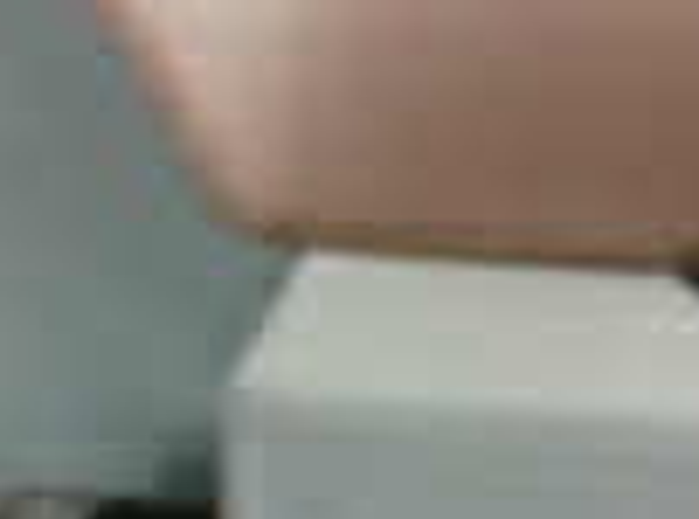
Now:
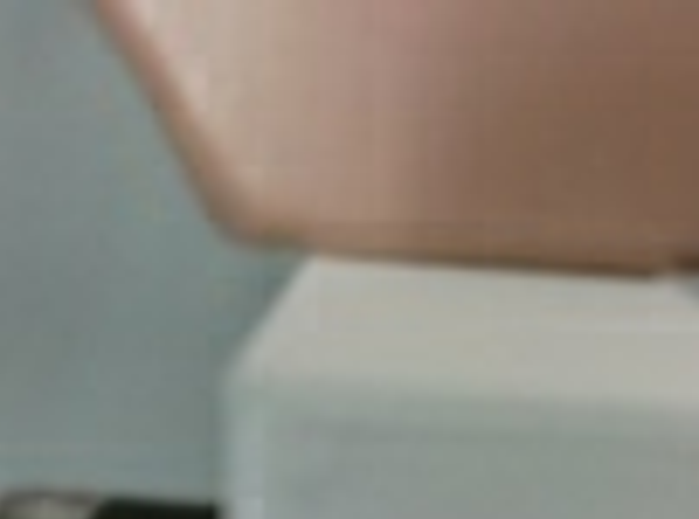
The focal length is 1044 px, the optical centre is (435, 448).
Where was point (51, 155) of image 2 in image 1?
out of view
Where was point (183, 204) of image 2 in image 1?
out of view
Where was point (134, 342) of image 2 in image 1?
out of view
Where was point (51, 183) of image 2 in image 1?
out of view
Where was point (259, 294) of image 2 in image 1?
out of view
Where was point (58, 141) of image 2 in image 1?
out of view
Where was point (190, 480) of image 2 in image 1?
out of view
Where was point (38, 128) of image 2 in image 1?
out of view
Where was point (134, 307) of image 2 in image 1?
out of view
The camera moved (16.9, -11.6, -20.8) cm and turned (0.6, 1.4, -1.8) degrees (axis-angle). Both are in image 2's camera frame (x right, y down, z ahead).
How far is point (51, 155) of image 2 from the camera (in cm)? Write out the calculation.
Same point in image 1: out of view, so can't triangulate
Depth by eye ≈ 24.1 cm
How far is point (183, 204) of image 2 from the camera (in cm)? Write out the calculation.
Same point in image 1: out of view, so can't triangulate
Depth by eye ≈ 24.6 cm
